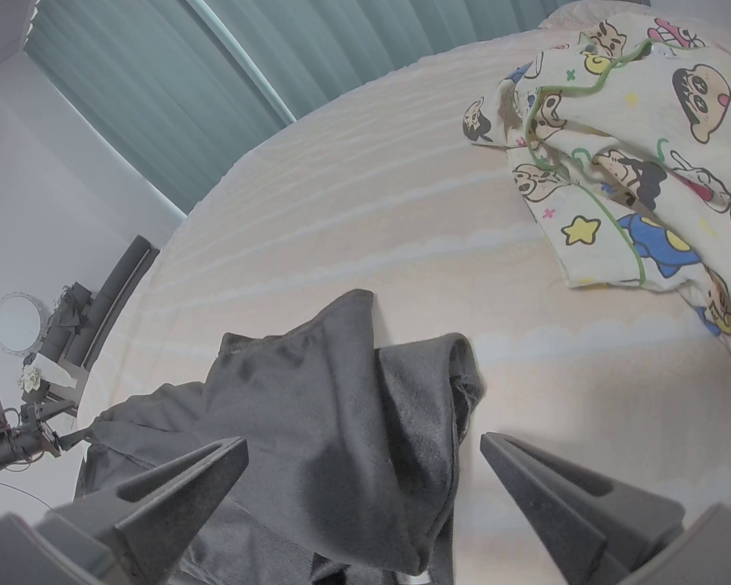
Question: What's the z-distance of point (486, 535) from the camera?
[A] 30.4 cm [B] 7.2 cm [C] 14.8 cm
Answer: [B] 7.2 cm

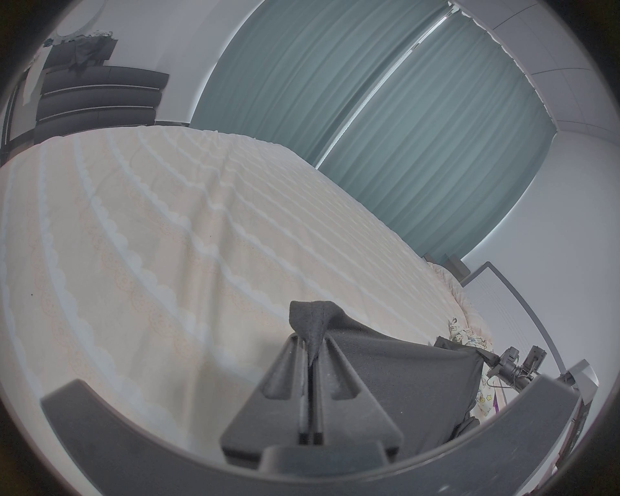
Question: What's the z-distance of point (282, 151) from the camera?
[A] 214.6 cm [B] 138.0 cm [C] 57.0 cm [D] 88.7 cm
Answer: [D] 88.7 cm

